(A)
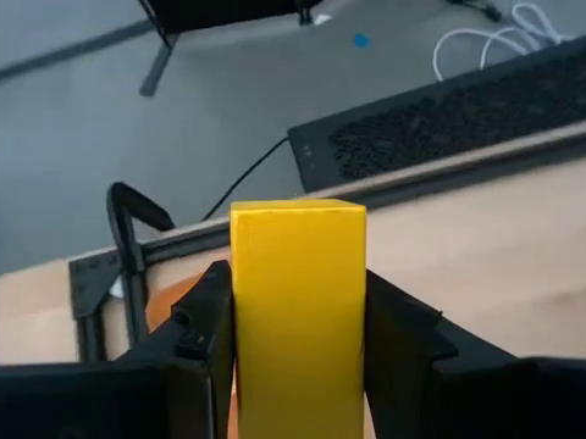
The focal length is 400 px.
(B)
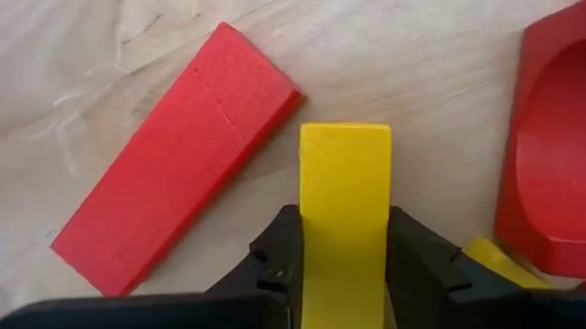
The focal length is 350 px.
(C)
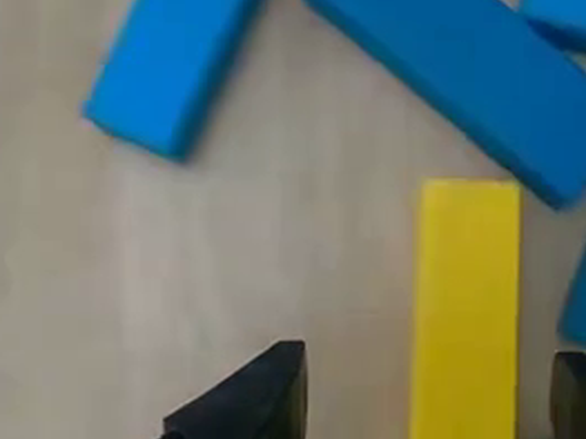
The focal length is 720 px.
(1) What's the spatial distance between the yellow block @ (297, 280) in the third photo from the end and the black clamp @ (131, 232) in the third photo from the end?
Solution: It's about 0.336 metres.
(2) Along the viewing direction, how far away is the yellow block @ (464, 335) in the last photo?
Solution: 0.166 metres.
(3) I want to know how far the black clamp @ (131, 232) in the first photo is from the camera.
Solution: Estimated at 0.384 metres.
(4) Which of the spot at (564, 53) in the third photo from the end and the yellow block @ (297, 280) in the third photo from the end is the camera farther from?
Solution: The spot at (564, 53) in the third photo from the end is the farther one.
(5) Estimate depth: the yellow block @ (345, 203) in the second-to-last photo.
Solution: Approximately 0.089 metres.
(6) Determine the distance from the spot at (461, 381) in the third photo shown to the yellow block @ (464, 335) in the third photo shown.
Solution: About 0.011 metres, straight-line.
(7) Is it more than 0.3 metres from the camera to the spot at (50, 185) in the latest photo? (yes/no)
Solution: No.
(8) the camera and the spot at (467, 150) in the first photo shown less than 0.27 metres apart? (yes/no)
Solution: No.
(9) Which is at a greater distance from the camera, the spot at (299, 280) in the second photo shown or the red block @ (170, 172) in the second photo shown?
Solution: The red block @ (170, 172) in the second photo shown, I'd say.
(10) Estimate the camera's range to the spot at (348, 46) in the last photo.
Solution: It's 0.194 metres away.
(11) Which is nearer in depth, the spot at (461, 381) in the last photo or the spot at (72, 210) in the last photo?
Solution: Closer: the spot at (461, 381) in the last photo
